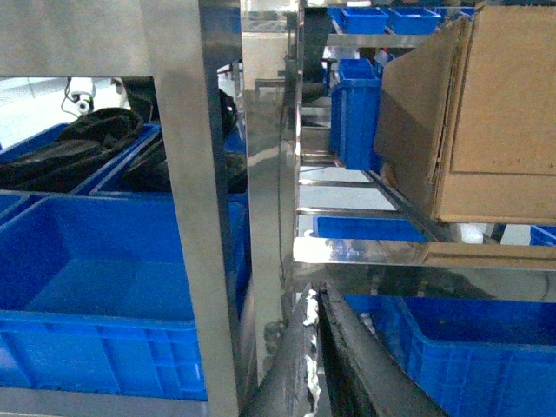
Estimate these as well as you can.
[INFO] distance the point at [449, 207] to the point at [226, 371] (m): 0.305
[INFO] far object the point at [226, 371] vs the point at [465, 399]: point at [465, 399]
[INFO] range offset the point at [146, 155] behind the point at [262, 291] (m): 0.544
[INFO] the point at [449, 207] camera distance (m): 0.356
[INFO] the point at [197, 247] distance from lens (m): 0.319
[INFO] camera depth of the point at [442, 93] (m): 0.341
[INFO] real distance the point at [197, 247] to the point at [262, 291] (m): 0.078
